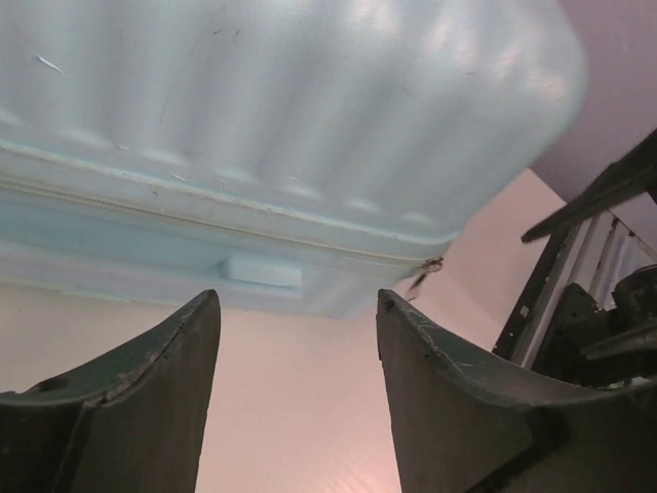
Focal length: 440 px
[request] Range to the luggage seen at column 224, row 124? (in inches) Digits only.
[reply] 6.5
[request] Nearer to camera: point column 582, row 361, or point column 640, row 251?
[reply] point column 582, row 361
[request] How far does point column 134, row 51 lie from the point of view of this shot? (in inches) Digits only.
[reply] 5.5
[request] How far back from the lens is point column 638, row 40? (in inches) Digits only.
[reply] 21.9
